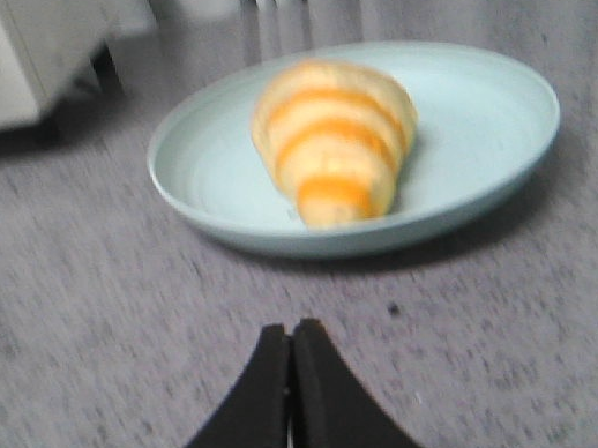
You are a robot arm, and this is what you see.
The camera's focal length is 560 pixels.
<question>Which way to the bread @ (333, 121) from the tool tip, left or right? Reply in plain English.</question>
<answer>Aligning the TCP with the bread @ (333, 121) requires a shift to the right.</answer>
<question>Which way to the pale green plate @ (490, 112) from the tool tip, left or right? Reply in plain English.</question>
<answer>Aligning the TCP with the pale green plate @ (490, 112) requires a shift to the right.</answer>
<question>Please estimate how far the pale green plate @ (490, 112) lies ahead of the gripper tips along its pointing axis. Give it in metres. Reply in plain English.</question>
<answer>In the gripper's forward direction, the gap from the tips to the pale green plate @ (490, 112) measures 0.207 metres.</answer>
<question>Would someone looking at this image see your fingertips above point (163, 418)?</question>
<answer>Yes.</answer>
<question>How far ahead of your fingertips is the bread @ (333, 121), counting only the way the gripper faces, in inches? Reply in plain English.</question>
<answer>The forward offset of the bread @ (333, 121) from the gripper's fingertips along the gripper's axis is 5.9 inches.</answer>
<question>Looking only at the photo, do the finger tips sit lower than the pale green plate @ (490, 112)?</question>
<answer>Yes.</answer>
